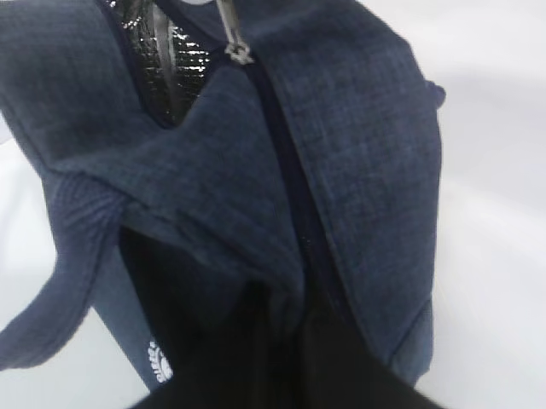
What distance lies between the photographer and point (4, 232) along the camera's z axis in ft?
1.139

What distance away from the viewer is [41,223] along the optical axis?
34.6 centimetres

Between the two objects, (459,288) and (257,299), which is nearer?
(257,299)

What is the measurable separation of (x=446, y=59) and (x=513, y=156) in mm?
123

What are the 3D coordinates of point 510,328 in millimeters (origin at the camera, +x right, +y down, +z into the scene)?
(139, 81, 248)

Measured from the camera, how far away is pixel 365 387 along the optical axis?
0.066 metres

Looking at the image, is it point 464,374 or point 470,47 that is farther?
point 470,47

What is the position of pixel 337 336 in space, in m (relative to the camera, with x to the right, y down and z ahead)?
(0.013, 0.029, 0.085)

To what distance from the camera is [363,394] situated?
64mm

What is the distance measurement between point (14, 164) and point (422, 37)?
40.8 cm

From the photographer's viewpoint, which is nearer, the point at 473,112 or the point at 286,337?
the point at 286,337

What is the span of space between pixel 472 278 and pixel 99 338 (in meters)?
0.246

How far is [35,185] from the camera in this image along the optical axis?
373 millimetres

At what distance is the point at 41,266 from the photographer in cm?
32.3

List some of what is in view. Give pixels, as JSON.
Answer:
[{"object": "zipper slider", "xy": [235, 53]}]

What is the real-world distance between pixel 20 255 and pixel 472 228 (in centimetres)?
33.7

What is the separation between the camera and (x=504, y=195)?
0.300 m

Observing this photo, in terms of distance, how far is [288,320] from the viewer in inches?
3.59
